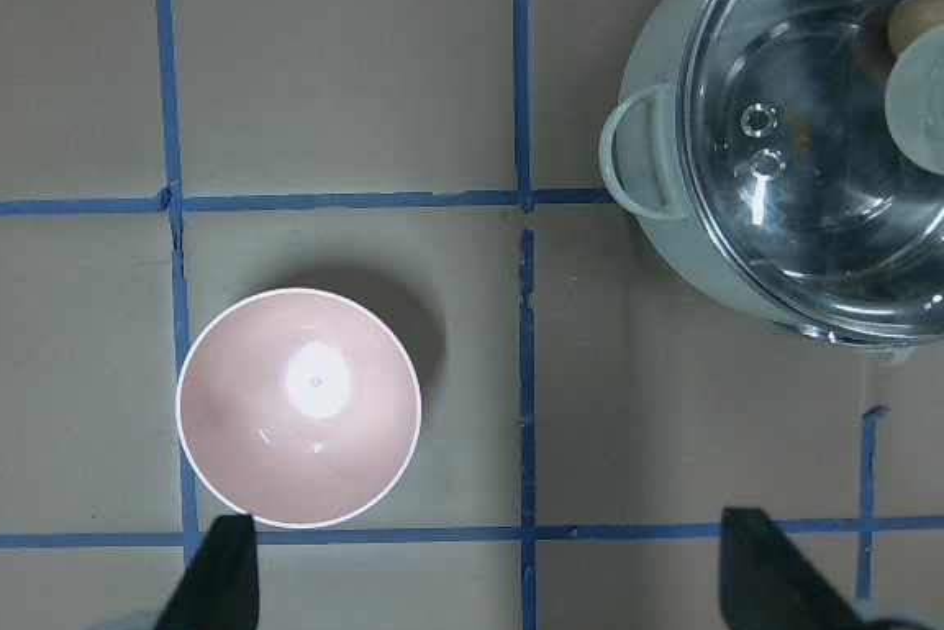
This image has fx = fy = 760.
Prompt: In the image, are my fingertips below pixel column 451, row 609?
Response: No

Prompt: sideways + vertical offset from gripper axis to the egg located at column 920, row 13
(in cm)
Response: Right: 27.4 centimeters, then up: 16.7 centimeters

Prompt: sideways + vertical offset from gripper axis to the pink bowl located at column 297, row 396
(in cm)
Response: Left: 10.3 centimeters, then down: 7.8 centimeters

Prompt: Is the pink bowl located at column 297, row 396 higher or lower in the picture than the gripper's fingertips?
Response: Higher

